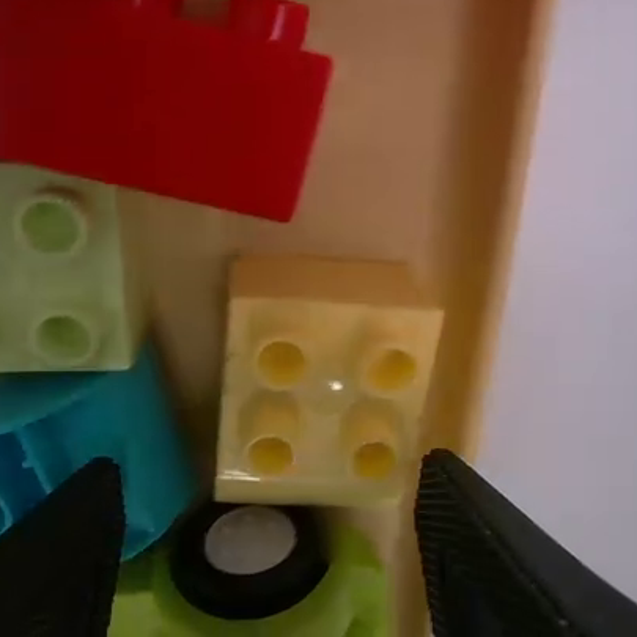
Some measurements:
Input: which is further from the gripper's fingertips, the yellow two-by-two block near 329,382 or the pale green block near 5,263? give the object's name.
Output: the pale green block
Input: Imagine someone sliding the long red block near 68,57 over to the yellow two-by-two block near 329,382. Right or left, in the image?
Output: right
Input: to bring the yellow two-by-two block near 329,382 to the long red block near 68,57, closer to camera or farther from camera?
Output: closer
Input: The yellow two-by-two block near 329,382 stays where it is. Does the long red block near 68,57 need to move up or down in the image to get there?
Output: down
